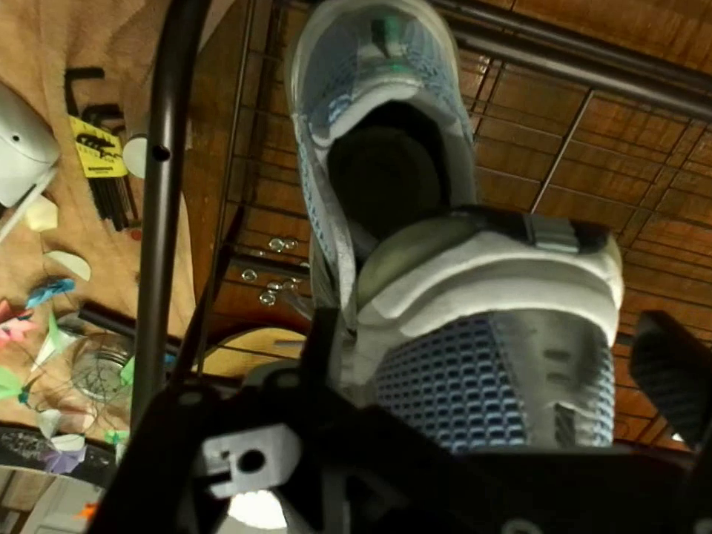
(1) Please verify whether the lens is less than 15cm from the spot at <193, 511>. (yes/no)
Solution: yes
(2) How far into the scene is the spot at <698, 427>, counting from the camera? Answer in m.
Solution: 0.125
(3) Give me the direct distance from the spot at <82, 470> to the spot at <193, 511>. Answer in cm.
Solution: 94.3
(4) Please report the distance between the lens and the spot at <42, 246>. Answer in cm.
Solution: 69.9
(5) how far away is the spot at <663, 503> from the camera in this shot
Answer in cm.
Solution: 8.1
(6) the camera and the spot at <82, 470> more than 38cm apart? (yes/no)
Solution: yes
